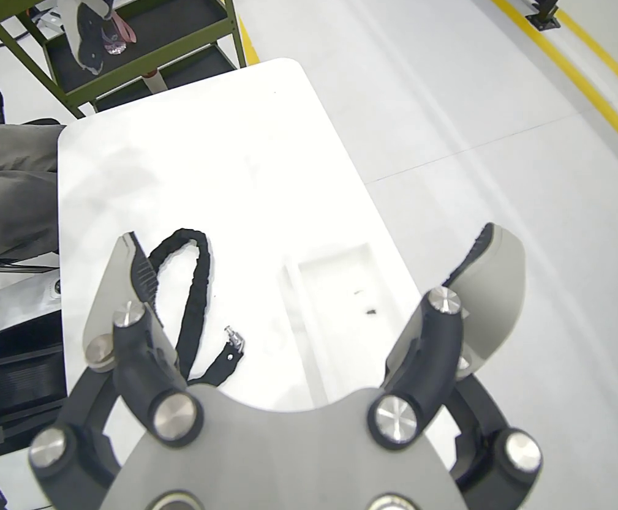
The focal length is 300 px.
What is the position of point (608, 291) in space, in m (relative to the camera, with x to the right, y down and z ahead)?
(1.169, 0.152, 1.119)

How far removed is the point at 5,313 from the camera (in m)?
0.757

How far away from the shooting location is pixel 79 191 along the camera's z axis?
561mm

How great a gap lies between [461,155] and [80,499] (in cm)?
145.5

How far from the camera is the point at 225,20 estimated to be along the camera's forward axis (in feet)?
2.861

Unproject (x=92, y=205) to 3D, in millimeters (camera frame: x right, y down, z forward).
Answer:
(-434, -96, 553)

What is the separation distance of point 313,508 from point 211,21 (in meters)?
1.284

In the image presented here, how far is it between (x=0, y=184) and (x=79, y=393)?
90.8 centimetres

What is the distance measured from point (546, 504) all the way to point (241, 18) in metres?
2.437

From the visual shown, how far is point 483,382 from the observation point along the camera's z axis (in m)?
1.031

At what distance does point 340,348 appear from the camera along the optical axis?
1.546 ft

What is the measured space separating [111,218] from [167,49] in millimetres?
679

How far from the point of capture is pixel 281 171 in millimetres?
570

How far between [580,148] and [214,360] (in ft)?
5.751

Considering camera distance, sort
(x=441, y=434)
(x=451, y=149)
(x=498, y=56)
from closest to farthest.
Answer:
(x=441, y=434), (x=451, y=149), (x=498, y=56)

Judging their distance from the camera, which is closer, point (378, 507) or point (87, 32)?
point (378, 507)

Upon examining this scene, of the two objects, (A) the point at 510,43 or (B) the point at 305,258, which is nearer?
(B) the point at 305,258

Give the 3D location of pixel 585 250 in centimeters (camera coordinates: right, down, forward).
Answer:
(111.6, -1.2, 115.7)

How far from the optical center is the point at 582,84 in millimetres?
1361

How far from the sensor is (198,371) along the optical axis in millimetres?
478

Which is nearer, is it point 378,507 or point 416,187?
point 378,507

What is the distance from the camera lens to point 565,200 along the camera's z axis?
3.955ft

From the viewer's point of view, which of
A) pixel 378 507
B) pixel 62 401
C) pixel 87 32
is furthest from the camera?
pixel 62 401
